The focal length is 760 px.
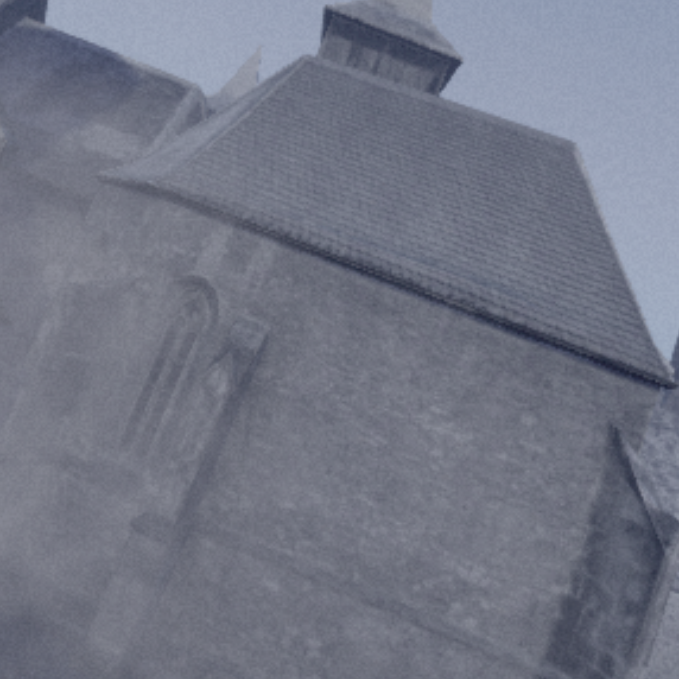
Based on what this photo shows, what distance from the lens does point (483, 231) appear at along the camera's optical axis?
49.1ft

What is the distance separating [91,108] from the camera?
2110cm

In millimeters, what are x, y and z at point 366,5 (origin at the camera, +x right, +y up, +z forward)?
(872, 10502, 22355)

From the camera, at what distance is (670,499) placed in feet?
89.4

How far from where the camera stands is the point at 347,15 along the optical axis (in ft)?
71.0

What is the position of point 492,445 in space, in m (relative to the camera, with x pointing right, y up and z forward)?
(2.71, -1.72, 13.77)

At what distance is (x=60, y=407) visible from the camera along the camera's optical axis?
14.3 m

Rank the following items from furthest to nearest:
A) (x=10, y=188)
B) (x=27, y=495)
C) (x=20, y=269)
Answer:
(x=10, y=188) > (x=20, y=269) > (x=27, y=495)

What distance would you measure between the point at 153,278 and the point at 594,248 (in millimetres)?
8735

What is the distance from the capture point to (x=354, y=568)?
14.0 m

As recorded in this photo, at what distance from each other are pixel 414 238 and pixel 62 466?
7.73 m

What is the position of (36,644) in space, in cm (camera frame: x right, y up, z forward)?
(-486, -474, 1346)

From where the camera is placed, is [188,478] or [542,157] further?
[542,157]

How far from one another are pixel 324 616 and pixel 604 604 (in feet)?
15.1

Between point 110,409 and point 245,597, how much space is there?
4.13 meters

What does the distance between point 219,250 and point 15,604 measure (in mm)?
6979

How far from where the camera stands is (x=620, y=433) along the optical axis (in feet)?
44.1

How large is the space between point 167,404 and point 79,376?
1681 millimetres

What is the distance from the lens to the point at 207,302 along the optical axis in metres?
14.8

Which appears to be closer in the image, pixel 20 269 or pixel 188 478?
pixel 188 478

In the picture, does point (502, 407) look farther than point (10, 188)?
No

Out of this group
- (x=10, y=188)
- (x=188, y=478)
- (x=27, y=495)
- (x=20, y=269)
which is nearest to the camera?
(x=188, y=478)

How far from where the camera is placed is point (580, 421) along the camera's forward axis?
1358cm
